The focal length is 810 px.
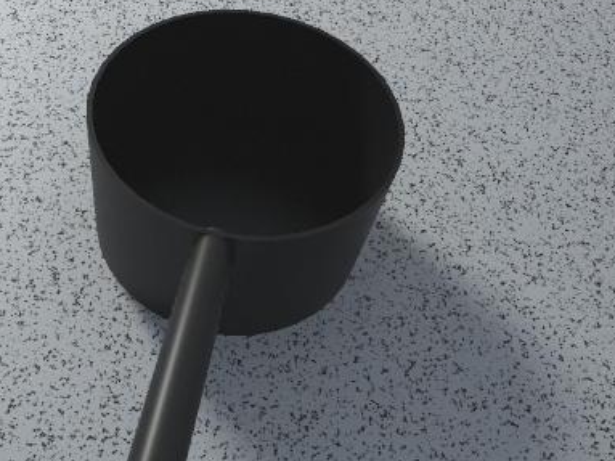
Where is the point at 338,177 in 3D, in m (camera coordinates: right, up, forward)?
(0.019, 0.034, 0.537)

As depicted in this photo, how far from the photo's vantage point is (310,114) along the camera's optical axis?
528 mm

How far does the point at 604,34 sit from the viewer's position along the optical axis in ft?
2.27

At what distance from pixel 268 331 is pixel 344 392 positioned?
0.06m

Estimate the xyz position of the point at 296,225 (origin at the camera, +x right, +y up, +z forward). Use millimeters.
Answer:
(-8, 3, 512)

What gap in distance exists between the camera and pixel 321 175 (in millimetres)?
541

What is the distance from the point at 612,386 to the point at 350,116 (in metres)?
0.22

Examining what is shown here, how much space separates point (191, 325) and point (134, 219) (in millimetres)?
85

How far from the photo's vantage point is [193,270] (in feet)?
1.20

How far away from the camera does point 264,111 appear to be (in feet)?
1.78

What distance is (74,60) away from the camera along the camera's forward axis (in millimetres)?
572

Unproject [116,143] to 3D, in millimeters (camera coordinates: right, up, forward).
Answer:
(-118, 54, 494)

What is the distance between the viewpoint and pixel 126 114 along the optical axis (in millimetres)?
489

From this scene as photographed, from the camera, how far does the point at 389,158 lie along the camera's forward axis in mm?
457

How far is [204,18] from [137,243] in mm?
149

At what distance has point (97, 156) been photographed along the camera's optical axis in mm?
400
